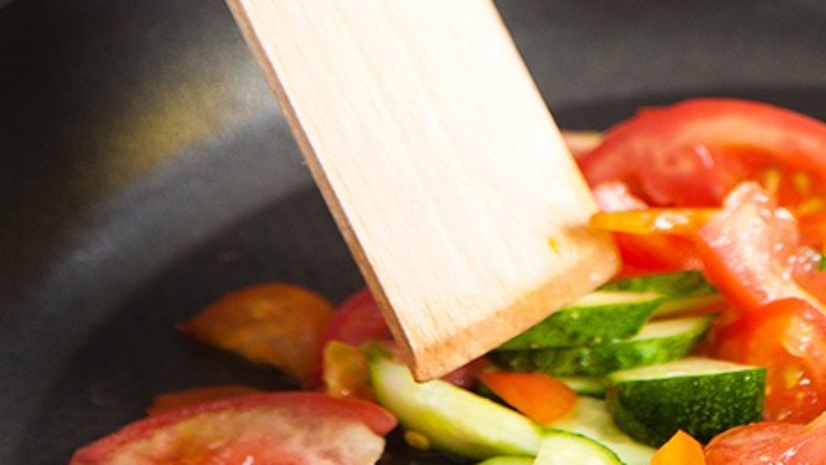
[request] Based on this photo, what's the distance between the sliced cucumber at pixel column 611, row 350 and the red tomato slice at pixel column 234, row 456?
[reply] 7.1 cm
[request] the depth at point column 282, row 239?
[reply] 62.0 cm
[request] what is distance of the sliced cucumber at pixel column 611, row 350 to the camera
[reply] 56.0 cm
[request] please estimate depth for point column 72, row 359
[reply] 59.2 cm
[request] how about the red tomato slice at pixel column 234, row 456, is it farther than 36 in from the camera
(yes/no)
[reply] no
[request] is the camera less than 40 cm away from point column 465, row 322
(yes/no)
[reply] no
